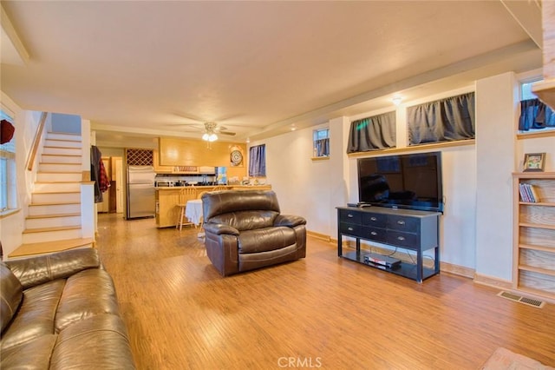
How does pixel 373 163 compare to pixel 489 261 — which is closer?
pixel 489 261

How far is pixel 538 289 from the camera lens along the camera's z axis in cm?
265

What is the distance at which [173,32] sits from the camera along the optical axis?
2.17 meters

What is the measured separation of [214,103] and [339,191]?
103 inches

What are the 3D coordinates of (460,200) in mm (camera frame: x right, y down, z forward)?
(2346, 195, 3312)

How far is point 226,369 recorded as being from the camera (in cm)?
171

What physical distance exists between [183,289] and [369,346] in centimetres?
204

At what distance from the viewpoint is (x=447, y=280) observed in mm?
3145

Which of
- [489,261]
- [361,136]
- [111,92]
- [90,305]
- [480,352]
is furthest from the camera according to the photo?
[361,136]

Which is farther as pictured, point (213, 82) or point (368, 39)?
point (213, 82)

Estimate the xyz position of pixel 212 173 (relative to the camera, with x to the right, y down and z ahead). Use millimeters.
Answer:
(-2015, -365, 8039)

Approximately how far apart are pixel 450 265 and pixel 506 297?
757 millimetres

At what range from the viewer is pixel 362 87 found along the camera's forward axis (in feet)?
11.7

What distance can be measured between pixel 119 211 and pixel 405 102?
10.2 metres

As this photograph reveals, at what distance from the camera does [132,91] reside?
356cm

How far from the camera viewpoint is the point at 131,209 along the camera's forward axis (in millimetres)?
8352

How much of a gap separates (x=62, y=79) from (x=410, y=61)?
4.05 metres

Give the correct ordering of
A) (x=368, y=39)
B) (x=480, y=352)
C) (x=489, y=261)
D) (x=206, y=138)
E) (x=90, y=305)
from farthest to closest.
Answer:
(x=206, y=138), (x=489, y=261), (x=368, y=39), (x=480, y=352), (x=90, y=305)

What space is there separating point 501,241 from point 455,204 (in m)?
0.65

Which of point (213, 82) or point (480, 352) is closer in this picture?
point (480, 352)

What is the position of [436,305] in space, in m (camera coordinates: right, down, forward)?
(1.55, 1.17, 2.52)

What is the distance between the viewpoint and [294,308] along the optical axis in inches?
98.3

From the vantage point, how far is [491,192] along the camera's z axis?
2893 mm
